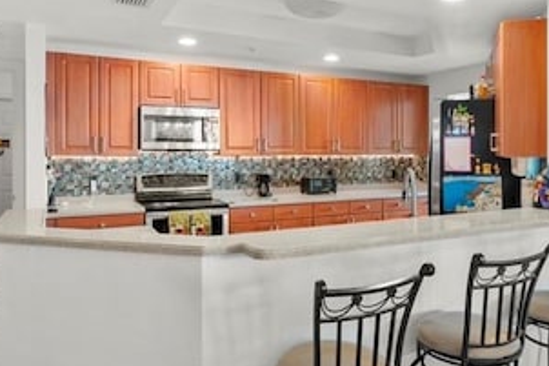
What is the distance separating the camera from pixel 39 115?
4.12 metres

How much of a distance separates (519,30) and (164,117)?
10.1 feet

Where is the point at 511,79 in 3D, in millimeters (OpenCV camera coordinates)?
(1527, -665, 3331)

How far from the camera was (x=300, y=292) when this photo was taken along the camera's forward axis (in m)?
2.17

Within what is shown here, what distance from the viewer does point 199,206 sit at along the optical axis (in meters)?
4.78

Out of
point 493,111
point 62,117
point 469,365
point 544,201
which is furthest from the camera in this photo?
point 62,117

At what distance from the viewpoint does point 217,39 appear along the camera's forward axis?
14.8 ft

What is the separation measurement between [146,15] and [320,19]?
141 cm

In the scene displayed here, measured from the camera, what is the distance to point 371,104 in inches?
236

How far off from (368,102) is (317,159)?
2.80 ft

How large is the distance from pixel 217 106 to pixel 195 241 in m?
3.34

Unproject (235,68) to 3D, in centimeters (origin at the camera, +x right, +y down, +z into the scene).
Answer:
(-37, -113, 532)

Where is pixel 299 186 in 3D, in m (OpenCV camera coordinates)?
(0.29, 0.03, 5.99)

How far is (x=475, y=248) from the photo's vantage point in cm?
260

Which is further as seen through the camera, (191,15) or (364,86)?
(364,86)

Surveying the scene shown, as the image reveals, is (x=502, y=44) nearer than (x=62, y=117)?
Yes

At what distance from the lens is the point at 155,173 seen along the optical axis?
5187 millimetres

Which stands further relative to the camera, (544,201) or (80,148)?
(80,148)

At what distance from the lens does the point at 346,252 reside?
222 cm

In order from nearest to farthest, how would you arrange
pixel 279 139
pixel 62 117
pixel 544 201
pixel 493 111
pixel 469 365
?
pixel 469 365 < pixel 544 201 < pixel 493 111 < pixel 62 117 < pixel 279 139

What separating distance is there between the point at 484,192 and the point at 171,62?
9.80ft

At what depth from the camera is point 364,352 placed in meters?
2.16

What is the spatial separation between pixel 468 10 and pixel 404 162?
9.64 feet
